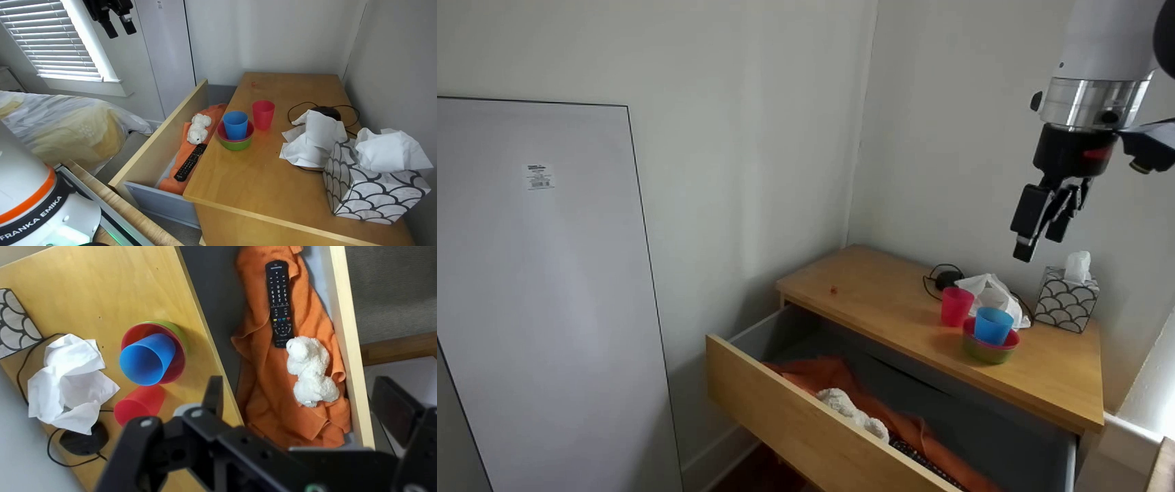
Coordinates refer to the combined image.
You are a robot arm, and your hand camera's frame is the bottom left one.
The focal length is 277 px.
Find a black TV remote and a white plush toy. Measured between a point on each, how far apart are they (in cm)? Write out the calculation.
Black TV remote: pixel (279, 301), depth ≈ 66.1 cm
White plush toy: pixel (312, 371), depth ≈ 64.7 cm
Gap across the image ≈ 18.2 cm
Depth gap = 66.1 − 64.7 = 1.4 cm
Distance = √(gap across the image² + depth gap²) = √(18.2² + 1.4²) = 18.3 cm
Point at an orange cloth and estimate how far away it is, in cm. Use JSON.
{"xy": [262, 367], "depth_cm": 73.3}
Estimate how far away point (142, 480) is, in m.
0.082
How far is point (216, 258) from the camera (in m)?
0.684
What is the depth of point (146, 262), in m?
0.483
